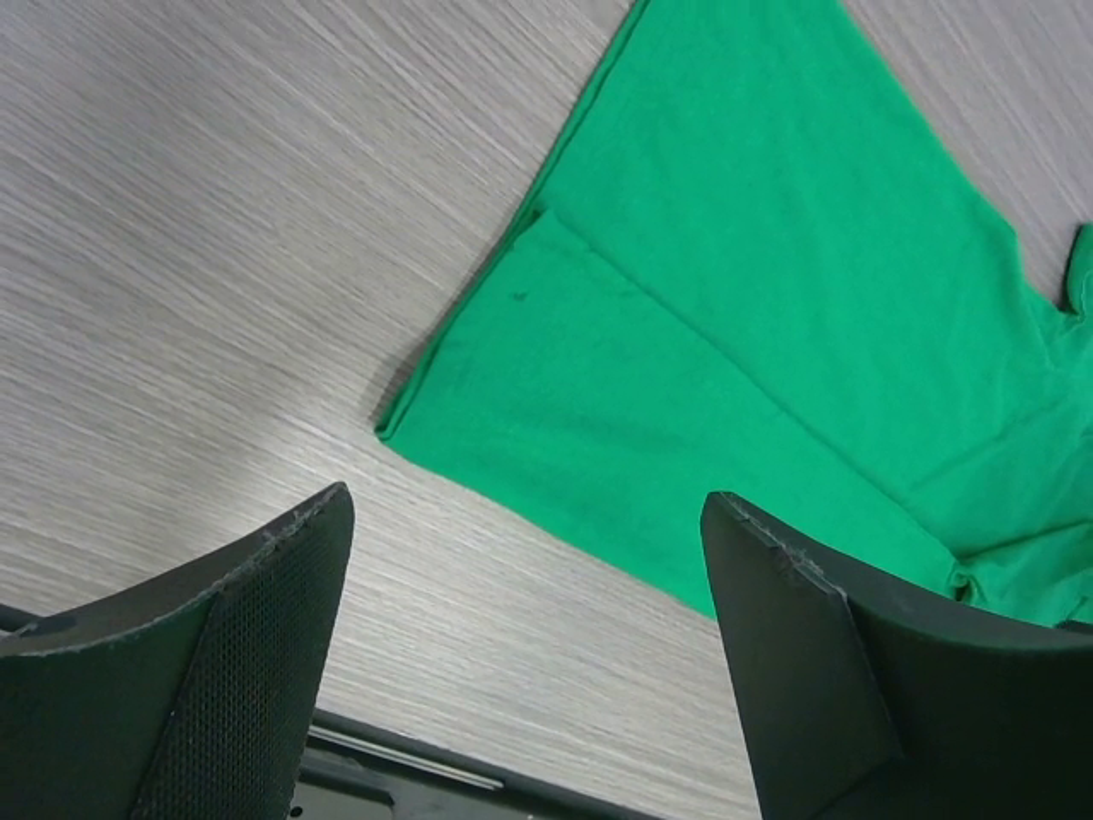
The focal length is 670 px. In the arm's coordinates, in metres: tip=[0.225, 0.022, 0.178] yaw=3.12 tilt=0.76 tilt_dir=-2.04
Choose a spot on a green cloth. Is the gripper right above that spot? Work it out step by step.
Green cloth: pixel (748, 289)
Where the gripper would land: (395, 382)
Offset right in the picture ≈ 0.189 m
Offset up in the picture ≈ 0.040 m
Picture right, in the arm's axes = (cos(yaw), sin(yaw)) = (cos(3.12), sin(3.12)) = (-1.000, 0.022)
Picture up, in the arm's axes = (-sin(yaw), cos(yaw)) = (-0.022, -1.000)
Move = offset right × picture right + offset up × picture up = 0.189 × (-1.000, 0.022) + 0.040 × (-0.022, -1.000) = (-0.190, -0.036) m
Target = tip + move = (0.225, 0.022) + (-0.190, -0.036) = (0.035, -0.014) m
Distance to move = √((-0.190)² + (-0.036)²) = 0.193 m
Lined up (within 0.02 m)? 0.193 ≥ 0.02, so no
